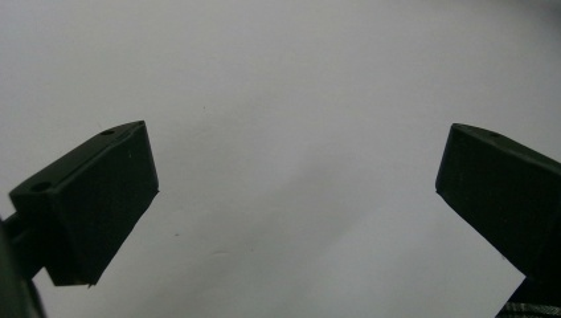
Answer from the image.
Could you estimate how far the spot at pixel (85, 113) is from the camera (mm)? Answer in a sentence.

The spot at pixel (85, 113) is at a depth of 182 mm.

So how far away from us is the spot at pixel (334, 236) in this picture (mm)? Answer in a sentence.

From the viewpoint of this photo, the spot at pixel (334, 236) is 161 mm away.

Estimate how far from the lens the spot at pixel (170, 220) is. I need it in mm. Answer in a sentence.

Measured from the camera, the spot at pixel (170, 220) is 154 mm away.

is the spot at pixel (168, 232) nearer to camera compared to the spot at pixel (146, 20)
Write 1 for yes and 0 for no.

1

how far away is the spot at pixel (136, 88) from the camera in this shot
I need it in mm. Answer in a sentence.

Measured from the camera, the spot at pixel (136, 88) is 197 mm away.

